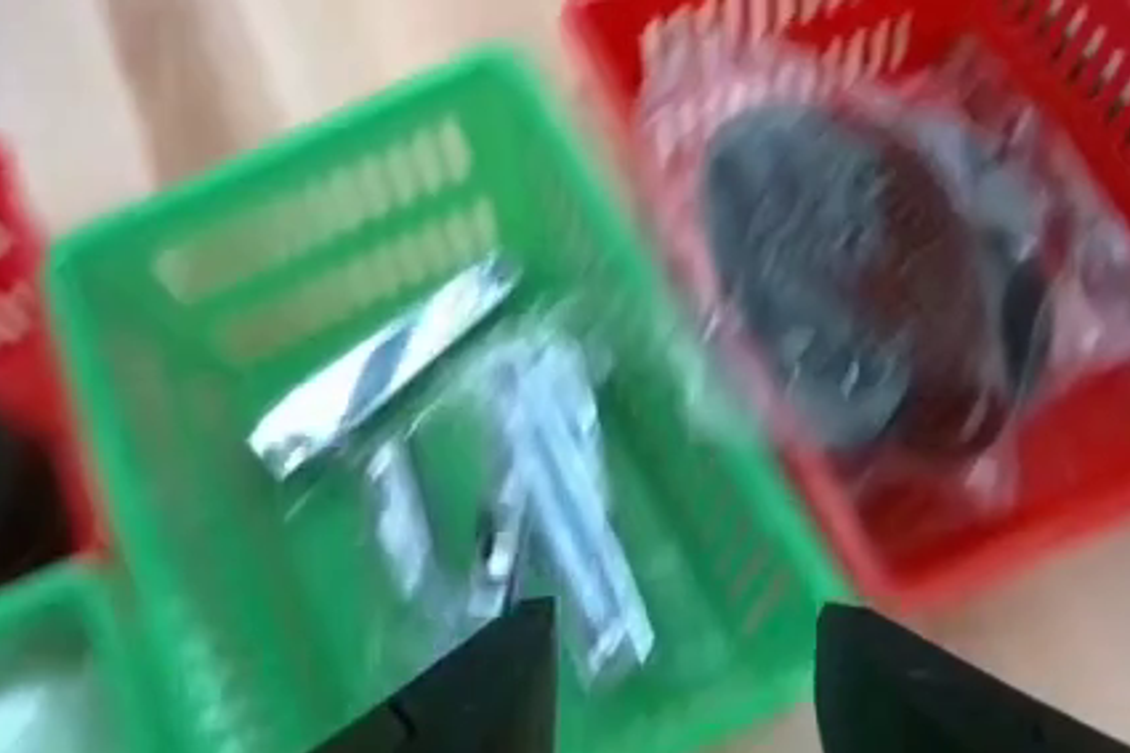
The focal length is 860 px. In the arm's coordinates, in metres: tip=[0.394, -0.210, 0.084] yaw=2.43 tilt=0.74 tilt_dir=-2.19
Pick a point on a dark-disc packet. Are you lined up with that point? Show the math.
Dark-disc packet: pixel (884, 254)
Spot straight below the gripper: (684, 709)
Gap right in the image ≈ 0.044 m
Gap up in the image ≈ 0.087 m
Image right, in the arm's axes = (cos(yaw), sin(yaw)) = (cos(2.43), sin(2.43)) = (-0.757, 0.653)
Image up, in the arm's axes = (-sin(yaw), cos(yaw)) = (-0.653, -0.757)
Move = gap right × image right + gap up × image up = 0.044 × (-0.757, 0.653) + 0.087 × (-0.653, -0.757) = (-0.090, -0.037) m
Target = tip + move = (0.394, -0.210) + (-0.090, -0.037) = (0.304, -0.247) m
Length of the move = √((-0.090)² + (-0.037)²) = 0.097 m
Lined up (within 0.02 m)? 0.097 ≥ 0.02, so no
